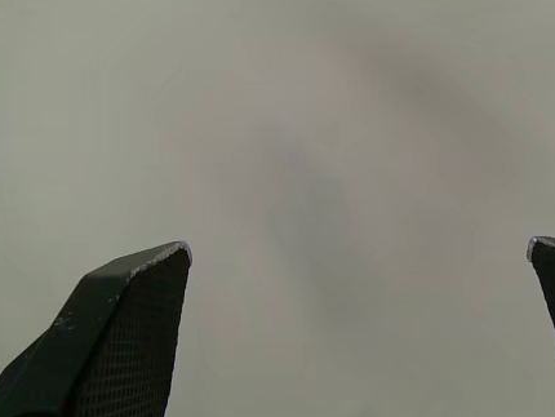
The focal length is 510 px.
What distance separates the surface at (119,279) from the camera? ~2.9 inches.
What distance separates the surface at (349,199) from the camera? ~6.5 inches.
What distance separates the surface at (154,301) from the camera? ~3.2 inches.
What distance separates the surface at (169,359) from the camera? ~3.5 inches.
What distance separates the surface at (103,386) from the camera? ~2.5 inches.
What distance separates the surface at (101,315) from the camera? ~2.6 inches.
